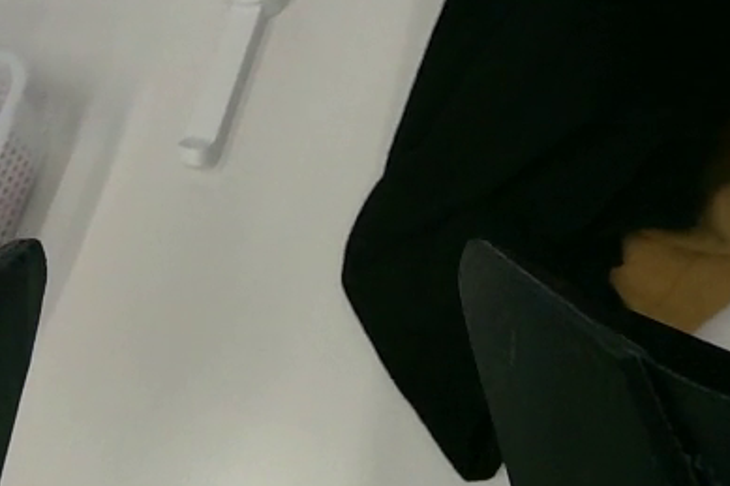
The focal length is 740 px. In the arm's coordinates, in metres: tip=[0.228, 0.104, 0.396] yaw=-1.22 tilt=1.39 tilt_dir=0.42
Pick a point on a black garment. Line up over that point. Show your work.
Black garment: at (565, 111)
Where the gripper would land: (456, 467)
Offset right in the picture ~ 0.093 m
Offset up in the picture ~ 0.156 m
Picture right, in the arm's axes = (cos(yaw), sin(yaw)) = (cos(-1.22), sin(-1.22)) = (0.344, -0.939)
Picture up, in the arm's axes = (-sin(yaw), cos(yaw)) = (0.939, 0.344)
Move = offset right * picture right + offset up * picture up = 0.093 * (0.344, -0.939) + 0.156 * (0.939, 0.344) = (0.178, -0.034) m
New position = tip + move = (0.228, 0.104) + (0.178, -0.034) = (0.406, 0.070) m
Distance to move = sqrt(0.178**2 + (-0.034)**2) = 0.181 m
Lined up already (within 0.02 m)? 0.181 >= 0.02, so no
